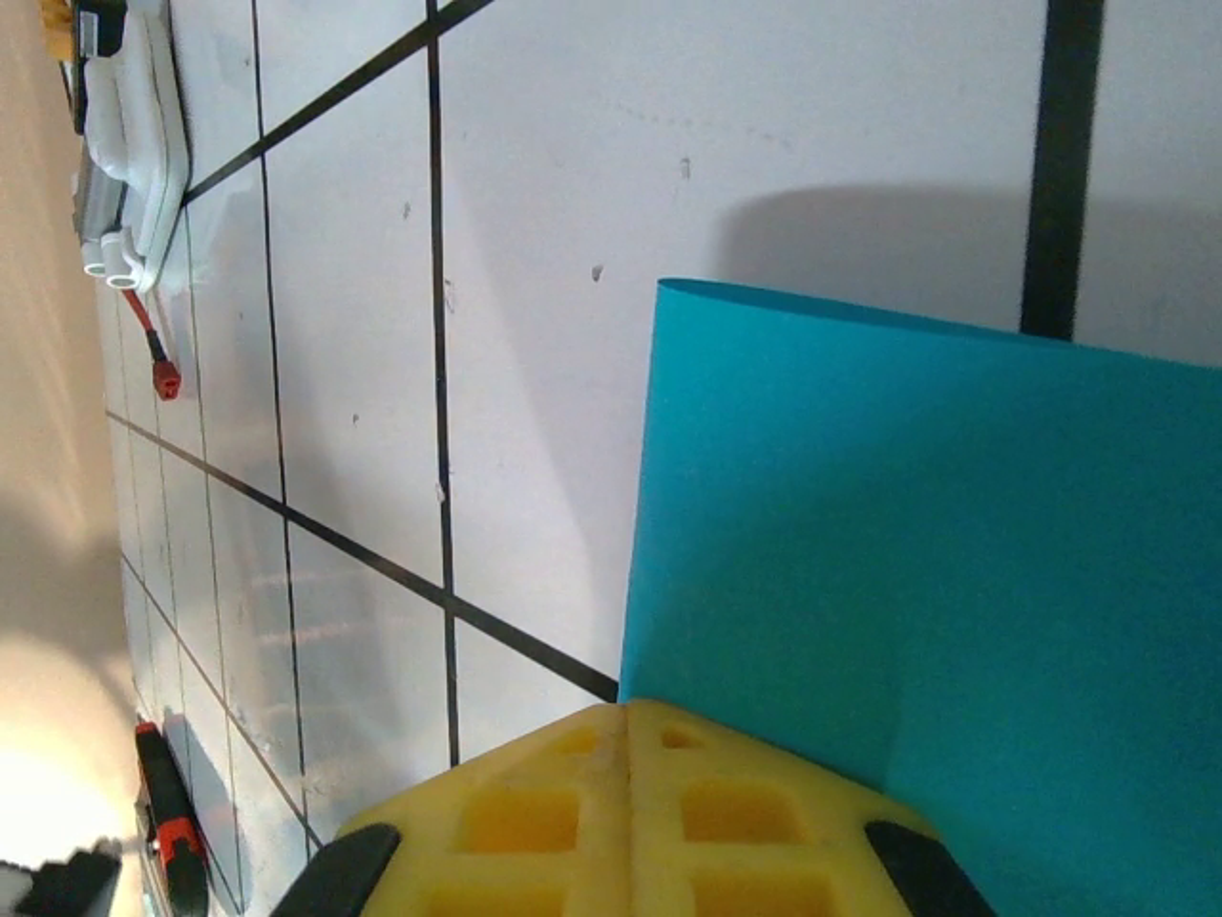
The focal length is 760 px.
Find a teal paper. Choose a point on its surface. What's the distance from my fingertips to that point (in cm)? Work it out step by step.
Where the fingertips would meet: at (627, 745), depth ≈ 9.3 cm
Teal paper: at (927, 558), depth ≈ 5.9 cm
Ahead = object depth − fingertip depth = 5.9 − 9.3 = -3.4 cm
Right of the fingertips ≈ 2.3 cm
Down from the fingertips ≈ -2.7 cm
Total distance = √(ahead² + right² + down²) = √((-3.4)² + 2.3² + (-2.7)²) = 4.9 cm
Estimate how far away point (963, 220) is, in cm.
6.2
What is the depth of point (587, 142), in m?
0.097
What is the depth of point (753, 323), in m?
0.068
